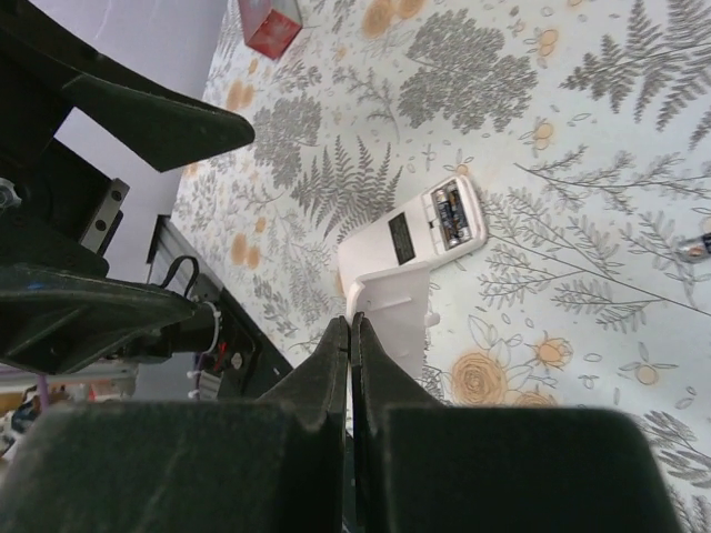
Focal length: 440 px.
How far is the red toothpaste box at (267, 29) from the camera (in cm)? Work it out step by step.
Actual size ≈ 6.5 cm
Edge pixels: (243, 29), (300, 29)
Size in pixels = 300 − 243 = 57 px
Depth = focal length × actual size ÷ size in pixels = 440 × 6.5 ÷ 57 = 50.2 cm
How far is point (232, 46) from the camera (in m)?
0.617
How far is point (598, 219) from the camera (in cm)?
23.8
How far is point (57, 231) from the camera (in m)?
0.199
